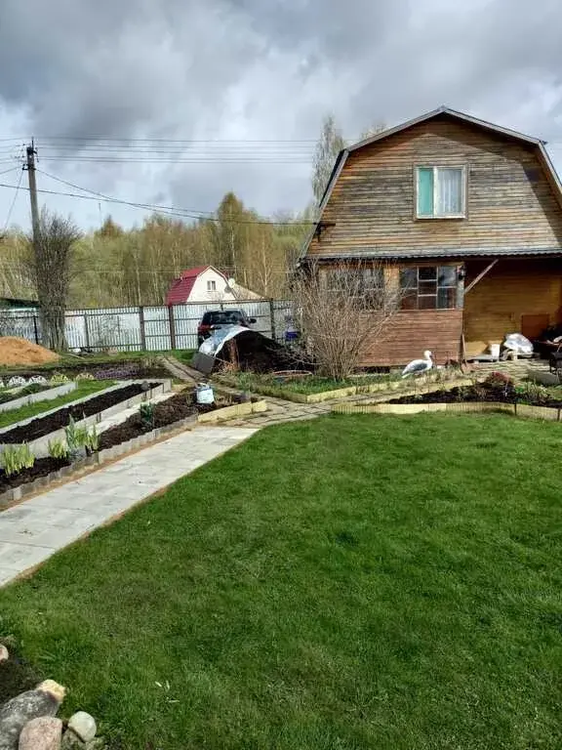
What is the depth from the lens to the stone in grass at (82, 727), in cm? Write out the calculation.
Opposite edges: (71, 715), (95, 737)
Actual size across the line of sight ≈ 13.7 cm
Apparent size = sqrt((95 - 71)^2 + (737 - 715)^2) = 33 px
Focal length ≈ 530 px
Distance from the camera = focal length * actual size / apparent size = 530 * 13.7 / 33 = 220.0 cm
